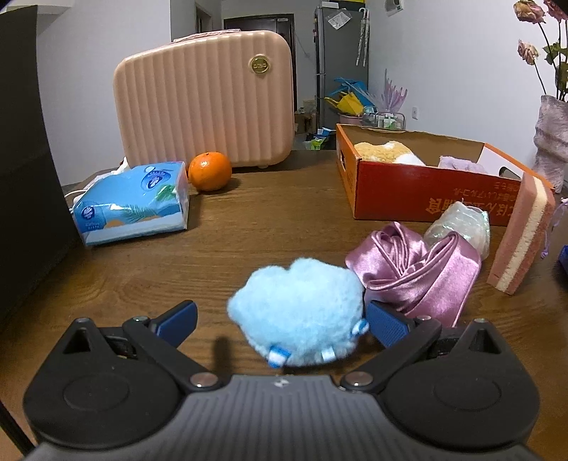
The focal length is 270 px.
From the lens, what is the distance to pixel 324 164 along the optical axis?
457mm

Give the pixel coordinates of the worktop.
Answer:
[277, 226]

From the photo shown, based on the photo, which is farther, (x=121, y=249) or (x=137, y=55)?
(x=137, y=55)

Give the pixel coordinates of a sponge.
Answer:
(522, 241)

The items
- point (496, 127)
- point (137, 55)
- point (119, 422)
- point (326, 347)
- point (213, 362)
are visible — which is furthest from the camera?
point (496, 127)

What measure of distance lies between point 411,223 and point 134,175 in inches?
13.15

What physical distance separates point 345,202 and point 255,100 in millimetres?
207

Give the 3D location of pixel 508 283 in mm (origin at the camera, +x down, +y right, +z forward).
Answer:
(42, 204, 174)

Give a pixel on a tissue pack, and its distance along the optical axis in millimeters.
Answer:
[131, 201], 253 millimeters

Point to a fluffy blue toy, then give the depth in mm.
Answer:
(298,312), 143 mm

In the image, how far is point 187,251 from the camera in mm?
255

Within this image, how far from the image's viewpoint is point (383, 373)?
62mm

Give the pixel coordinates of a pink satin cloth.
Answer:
(411, 273)

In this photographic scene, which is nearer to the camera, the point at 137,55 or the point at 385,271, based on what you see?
the point at 385,271

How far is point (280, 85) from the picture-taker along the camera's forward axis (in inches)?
13.94

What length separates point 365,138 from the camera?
0.447 meters

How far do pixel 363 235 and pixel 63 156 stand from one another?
3.695m

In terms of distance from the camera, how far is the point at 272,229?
11.18 inches

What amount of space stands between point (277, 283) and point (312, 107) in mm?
4511

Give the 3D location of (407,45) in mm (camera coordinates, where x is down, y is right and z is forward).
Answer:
(-1438, 933, 1443)

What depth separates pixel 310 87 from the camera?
4079 millimetres

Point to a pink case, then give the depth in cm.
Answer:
(206, 99), 36.0 cm

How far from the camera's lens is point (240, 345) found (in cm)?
16.6
